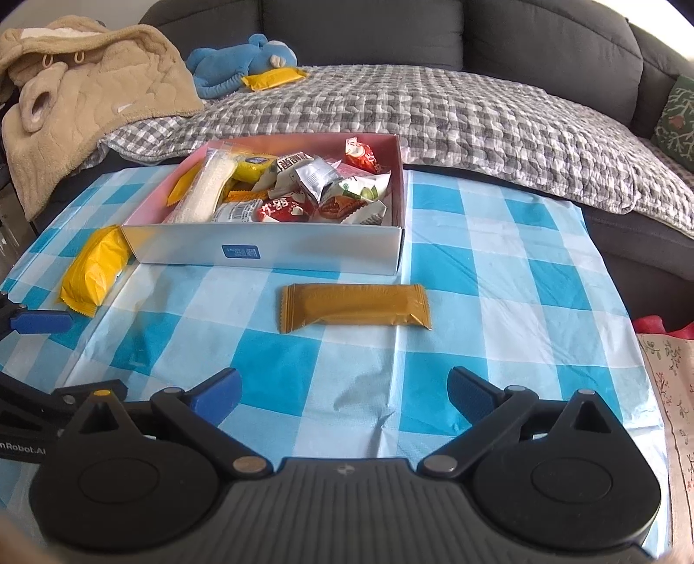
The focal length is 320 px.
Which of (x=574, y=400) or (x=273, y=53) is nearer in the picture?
(x=574, y=400)

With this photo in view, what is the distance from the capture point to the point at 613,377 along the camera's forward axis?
0.574 feet

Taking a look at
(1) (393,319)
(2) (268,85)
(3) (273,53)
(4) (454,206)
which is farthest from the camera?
(3) (273,53)

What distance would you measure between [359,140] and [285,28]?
2.159ft

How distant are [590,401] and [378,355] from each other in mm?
141

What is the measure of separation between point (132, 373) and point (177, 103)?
1.895ft

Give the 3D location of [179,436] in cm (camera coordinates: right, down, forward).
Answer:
(-4.1, 3.5, 6.7)

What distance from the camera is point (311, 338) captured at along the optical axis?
8.35 inches

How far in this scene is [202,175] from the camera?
273 millimetres

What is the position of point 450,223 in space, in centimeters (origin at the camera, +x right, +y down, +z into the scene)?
(10.3, -7.0, 29.7)

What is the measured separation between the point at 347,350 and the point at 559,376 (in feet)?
0.490

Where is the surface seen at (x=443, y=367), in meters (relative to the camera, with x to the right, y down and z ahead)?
(0.063, 0.046, 0.194)

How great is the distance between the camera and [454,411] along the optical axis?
17.3cm

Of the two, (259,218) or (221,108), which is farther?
(221,108)

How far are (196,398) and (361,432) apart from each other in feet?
0.345

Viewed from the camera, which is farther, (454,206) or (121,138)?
(121,138)

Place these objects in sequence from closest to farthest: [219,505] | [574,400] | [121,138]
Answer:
[219,505] → [574,400] → [121,138]

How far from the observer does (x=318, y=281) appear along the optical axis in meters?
0.247

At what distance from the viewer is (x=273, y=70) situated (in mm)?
539

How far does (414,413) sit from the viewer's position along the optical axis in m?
0.174

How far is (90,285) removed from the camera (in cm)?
22.2

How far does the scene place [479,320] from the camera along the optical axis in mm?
218

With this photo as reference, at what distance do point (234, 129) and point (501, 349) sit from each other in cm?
44.7
